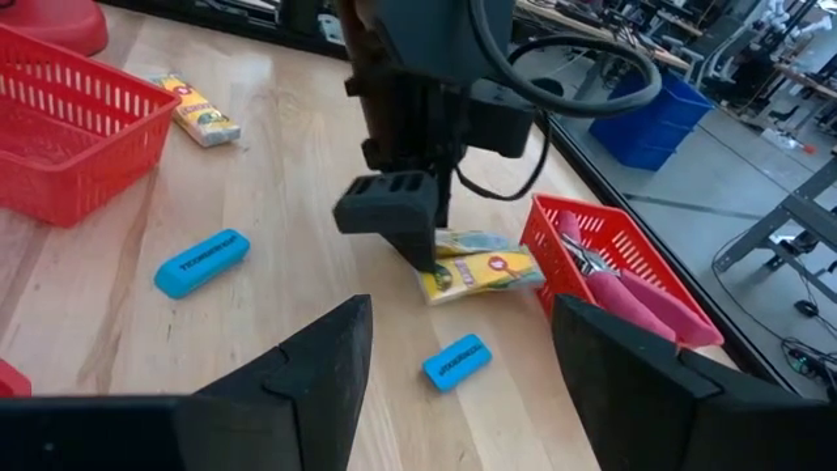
If this photo were flipped upside down, would the yellow pack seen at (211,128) appear below the light-blue eraser block seen at (219,253)?
Answer:
yes
If this image were projected onto a see-through screen, is the yellow pack on the left or right for viewers behind the screen?
Answer:
right
